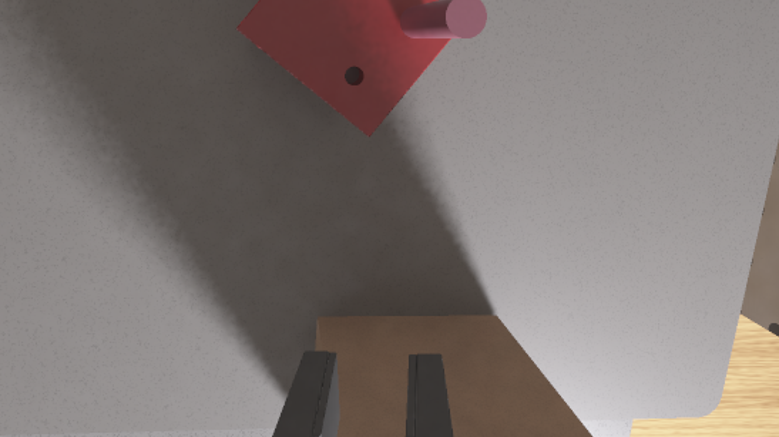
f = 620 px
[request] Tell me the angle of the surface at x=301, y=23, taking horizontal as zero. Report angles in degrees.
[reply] 0°.
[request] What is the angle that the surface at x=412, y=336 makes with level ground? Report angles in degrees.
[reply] 90°.
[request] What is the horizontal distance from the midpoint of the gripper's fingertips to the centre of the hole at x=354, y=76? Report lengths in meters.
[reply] 0.06 m.
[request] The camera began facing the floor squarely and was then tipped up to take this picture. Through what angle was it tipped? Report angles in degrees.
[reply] 19°.
